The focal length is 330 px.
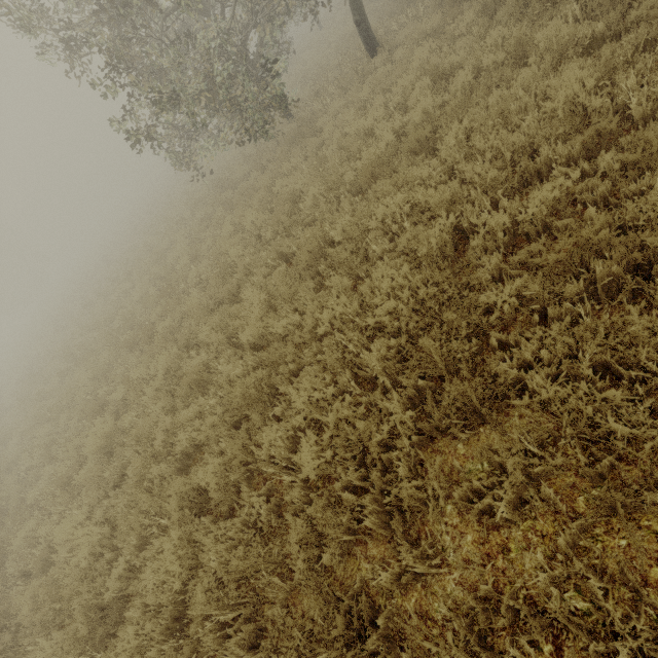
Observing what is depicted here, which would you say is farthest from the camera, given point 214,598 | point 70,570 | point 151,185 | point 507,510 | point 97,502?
point 151,185

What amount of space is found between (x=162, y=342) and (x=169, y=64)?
723 cm

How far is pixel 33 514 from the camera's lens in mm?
8055

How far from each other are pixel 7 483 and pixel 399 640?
11762 millimetres

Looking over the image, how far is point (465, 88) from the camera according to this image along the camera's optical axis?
5.95 meters

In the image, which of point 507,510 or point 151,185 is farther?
point 151,185

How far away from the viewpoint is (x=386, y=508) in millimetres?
2914

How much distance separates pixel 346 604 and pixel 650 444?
2496 mm

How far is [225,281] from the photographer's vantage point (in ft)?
25.8

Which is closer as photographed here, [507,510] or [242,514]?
[507,510]

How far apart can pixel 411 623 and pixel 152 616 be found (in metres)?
3.30

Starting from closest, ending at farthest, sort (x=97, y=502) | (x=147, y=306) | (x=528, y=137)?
(x=528, y=137), (x=97, y=502), (x=147, y=306)

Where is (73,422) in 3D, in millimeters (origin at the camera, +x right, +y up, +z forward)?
(-7177, -2614, 9242)

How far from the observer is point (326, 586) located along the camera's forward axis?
9.41 ft

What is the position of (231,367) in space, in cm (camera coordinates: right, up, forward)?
(-170, -67, 575)

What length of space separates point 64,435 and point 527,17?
15.0m

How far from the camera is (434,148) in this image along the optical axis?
19.7ft

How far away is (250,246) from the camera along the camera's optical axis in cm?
827

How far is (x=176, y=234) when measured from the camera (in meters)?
14.3

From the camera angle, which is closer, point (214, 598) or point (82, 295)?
point (214, 598)

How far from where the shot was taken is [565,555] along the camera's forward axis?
2.23m

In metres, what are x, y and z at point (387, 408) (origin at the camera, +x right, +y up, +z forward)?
(0.61, -0.83, 3.43)

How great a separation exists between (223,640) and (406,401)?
9.73 feet
